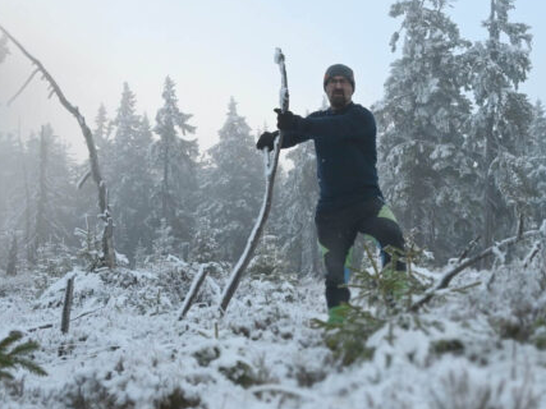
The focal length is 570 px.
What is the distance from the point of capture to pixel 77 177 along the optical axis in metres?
53.0

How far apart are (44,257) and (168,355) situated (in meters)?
25.4

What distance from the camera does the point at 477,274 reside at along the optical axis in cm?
451

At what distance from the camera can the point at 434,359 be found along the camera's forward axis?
1874 mm

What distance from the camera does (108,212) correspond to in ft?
32.7

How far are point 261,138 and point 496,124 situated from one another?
68.9 ft

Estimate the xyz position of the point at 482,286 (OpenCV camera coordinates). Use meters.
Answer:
(1.27, 0.50, 3.26)

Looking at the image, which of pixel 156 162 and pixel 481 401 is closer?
pixel 481 401

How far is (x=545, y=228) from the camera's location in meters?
4.04

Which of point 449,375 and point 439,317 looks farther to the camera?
point 439,317

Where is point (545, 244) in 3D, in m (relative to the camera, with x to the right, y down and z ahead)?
(2.28, 0.33, 4.44)

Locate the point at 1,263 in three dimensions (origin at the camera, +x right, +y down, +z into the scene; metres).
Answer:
(-15.85, 3.63, 37.21)

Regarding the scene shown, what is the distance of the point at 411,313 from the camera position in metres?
2.37

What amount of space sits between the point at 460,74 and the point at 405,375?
80.9 feet

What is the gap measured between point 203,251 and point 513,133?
1505 centimetres

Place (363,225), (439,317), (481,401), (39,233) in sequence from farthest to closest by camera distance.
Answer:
(39,233) > (363,225) > (439,317) > (481,401)

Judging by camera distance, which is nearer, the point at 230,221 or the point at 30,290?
the point at 30,290

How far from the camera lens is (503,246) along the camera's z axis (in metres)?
3.86

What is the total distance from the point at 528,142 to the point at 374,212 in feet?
76.5

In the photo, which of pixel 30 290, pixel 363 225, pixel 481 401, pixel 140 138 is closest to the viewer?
pixel 481 401

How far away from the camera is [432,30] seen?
2400cm

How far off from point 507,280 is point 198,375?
184 centimetres

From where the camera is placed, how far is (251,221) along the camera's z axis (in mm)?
40912
